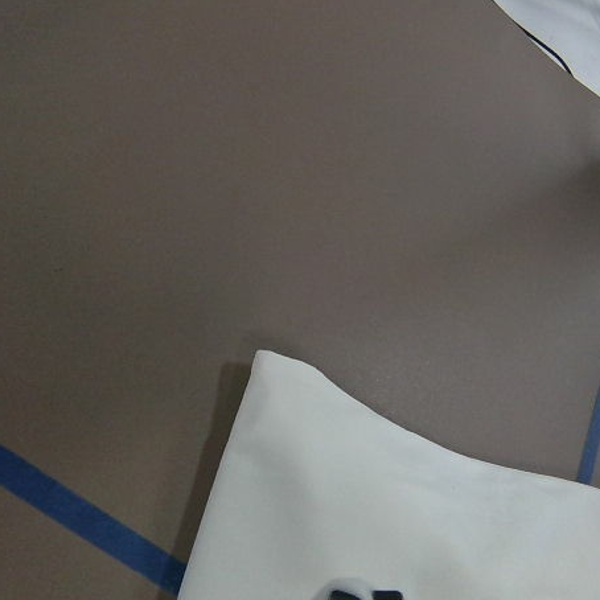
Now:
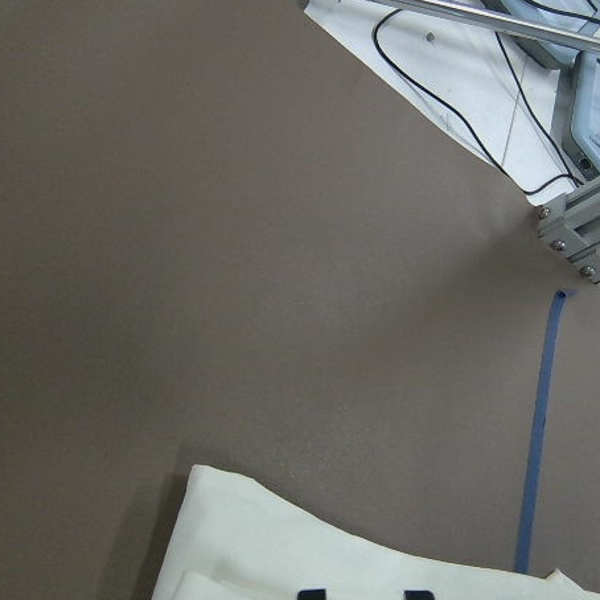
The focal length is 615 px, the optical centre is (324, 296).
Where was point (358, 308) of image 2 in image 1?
[447, 199]
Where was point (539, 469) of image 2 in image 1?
out of view
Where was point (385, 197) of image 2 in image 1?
[481, 104]
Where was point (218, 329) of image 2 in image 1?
[316, 193]
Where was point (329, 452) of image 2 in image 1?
[410, 318]
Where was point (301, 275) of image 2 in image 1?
[396, 160]
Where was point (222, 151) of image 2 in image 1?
[331, 39]
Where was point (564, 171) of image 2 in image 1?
out of view
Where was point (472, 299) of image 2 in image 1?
[560, 211]
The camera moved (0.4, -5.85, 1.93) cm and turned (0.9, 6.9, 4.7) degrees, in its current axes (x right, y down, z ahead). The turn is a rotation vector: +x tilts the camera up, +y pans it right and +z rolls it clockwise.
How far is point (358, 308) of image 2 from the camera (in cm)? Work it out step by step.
Match in image 1: (447, 199)
Lens distortion: small
Corrected for the turn = (447, 199) rotated by (-0.9, -6.9, -4.7) degrees = (364, 204)
Disparity in y = 204 − 308 = -104 px
Pixels from centre = 204 − 296 = -92 px
Depth = (focal length × move down − pixels from centre × move ahead) ÷ disparity = (615 × (-5.85) − (-92) × 1.93) ÷ (-104) = (-3597.75 − (-177.56)) ÷ (-104) = -3420.19 ÷ (-104) = 32.9 cm
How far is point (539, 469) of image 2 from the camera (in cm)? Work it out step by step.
Match in image 1: out of view, so can't triangulate
Estimated depth ≈ 35.9 cm
